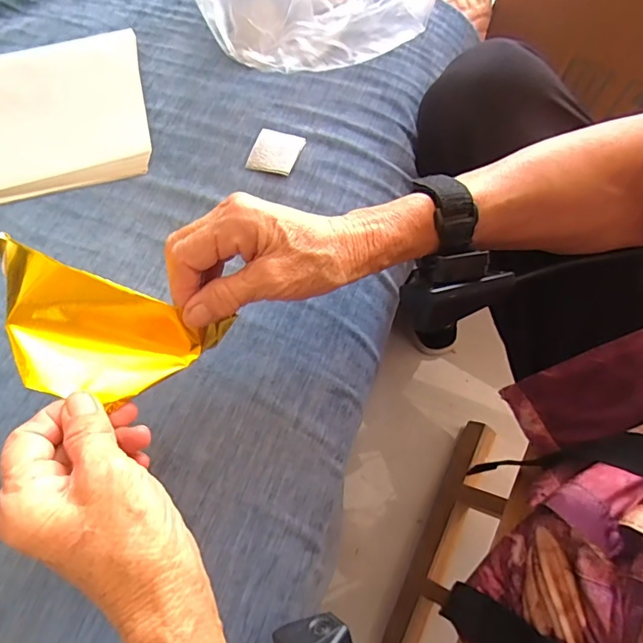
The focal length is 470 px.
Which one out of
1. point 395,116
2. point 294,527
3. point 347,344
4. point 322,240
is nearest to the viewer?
point 322,240

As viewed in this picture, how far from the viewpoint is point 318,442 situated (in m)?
0.341

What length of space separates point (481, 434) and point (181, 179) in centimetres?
54.2

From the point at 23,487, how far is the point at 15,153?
37.9cm

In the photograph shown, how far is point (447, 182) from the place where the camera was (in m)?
0.302

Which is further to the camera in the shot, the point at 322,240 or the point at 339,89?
the point at 339,89

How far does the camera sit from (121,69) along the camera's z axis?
0.452 m

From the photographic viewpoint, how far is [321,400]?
349 mm

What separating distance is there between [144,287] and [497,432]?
0.559 metres

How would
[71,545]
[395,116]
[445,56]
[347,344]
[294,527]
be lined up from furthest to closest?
[445,56] > [395,116] > [347,344] > [294,527] > [71,545]

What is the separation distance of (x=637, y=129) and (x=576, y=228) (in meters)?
0.069

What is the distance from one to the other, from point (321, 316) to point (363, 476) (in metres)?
0.424

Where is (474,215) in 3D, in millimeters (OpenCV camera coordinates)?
(93, -66, 301)

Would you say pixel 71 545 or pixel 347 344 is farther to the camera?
pixel 347 344

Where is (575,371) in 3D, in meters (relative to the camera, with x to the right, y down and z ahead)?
(0.193, 0.038, 0.384)

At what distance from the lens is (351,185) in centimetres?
41.1

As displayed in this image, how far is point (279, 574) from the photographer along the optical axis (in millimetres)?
311

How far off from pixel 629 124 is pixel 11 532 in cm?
41.6

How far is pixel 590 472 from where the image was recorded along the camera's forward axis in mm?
318

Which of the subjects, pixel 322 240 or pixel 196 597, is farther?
pixel 322 240

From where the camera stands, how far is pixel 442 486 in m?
0.704

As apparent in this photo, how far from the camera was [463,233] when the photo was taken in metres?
0.303

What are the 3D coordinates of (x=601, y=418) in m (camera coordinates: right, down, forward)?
(0.204, 0.071, 0.371)
